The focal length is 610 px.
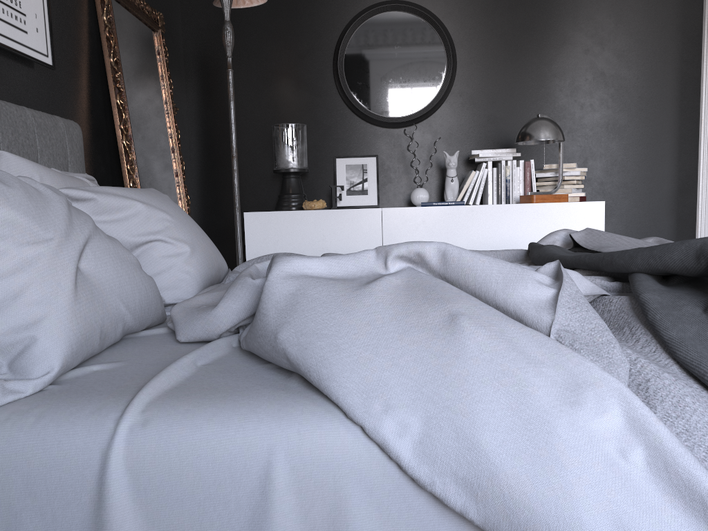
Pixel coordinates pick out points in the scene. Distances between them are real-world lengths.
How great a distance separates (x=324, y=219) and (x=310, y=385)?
3.07m

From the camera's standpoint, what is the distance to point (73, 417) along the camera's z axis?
100 cm

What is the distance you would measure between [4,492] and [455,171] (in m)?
3.80

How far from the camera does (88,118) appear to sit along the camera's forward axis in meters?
3.03

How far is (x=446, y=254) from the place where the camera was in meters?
1.27

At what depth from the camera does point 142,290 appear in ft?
4.96

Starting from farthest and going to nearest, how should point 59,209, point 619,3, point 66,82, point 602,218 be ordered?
point 619,3 → point 602,218 → point 66,82 → point 59,209

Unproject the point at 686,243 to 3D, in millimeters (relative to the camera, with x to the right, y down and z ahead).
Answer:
(652, -68, 1204)

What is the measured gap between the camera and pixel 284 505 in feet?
3.14

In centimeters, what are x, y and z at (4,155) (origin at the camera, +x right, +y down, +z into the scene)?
(-108, -38, 189)

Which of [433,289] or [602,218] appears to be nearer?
[433,289]

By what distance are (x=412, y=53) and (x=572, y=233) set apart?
262 centimetres

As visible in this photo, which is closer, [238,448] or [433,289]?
[238,448]

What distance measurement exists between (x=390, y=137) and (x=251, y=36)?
1.30 m

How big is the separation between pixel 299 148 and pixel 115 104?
1524mm

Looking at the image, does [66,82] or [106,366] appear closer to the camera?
[106,366]

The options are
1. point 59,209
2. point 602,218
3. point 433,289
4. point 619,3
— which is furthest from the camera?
point 619,3

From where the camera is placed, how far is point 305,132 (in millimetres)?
4475

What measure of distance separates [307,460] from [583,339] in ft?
1.64

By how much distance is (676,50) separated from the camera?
4543 mm

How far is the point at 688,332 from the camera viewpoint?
3.40 feet

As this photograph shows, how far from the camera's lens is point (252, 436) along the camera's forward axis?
97 cm

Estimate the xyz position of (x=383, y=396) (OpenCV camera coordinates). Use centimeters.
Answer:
(5, 19, 96)
